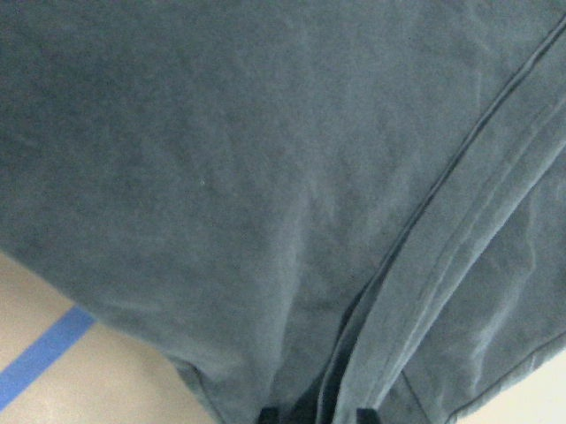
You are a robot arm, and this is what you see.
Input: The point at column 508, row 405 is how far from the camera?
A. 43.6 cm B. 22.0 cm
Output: B.
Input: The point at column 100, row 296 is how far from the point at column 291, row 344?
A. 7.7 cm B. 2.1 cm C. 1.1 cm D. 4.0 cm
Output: A.
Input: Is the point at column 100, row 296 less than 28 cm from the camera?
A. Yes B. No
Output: A.
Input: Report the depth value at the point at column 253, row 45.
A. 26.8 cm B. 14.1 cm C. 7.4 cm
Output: B.
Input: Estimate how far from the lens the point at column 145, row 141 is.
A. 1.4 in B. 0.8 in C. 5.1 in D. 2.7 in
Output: C.
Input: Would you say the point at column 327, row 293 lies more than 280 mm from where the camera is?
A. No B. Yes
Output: A.
